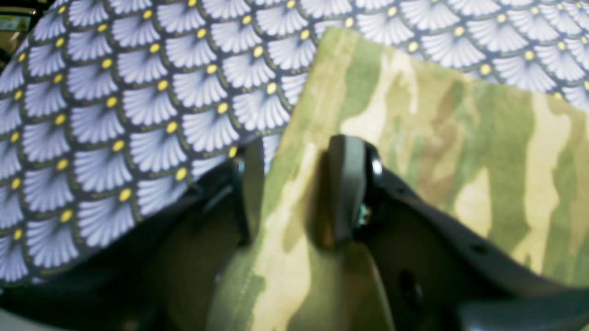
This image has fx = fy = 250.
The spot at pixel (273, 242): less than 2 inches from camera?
no
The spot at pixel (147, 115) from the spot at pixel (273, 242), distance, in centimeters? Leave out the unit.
9.9
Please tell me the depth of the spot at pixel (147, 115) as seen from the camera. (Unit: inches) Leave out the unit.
5.4
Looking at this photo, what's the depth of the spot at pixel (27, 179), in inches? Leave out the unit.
5.2
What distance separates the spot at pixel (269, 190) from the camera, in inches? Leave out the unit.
4.7
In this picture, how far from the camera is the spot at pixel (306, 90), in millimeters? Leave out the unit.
135
